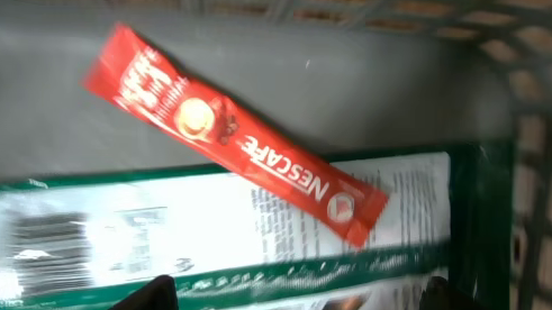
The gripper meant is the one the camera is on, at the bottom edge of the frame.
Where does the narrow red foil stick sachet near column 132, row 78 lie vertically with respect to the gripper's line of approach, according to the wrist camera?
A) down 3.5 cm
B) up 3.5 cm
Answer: B
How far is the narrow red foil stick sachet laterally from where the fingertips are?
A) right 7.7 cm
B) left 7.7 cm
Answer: B
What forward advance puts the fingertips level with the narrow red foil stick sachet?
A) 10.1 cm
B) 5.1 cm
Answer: A
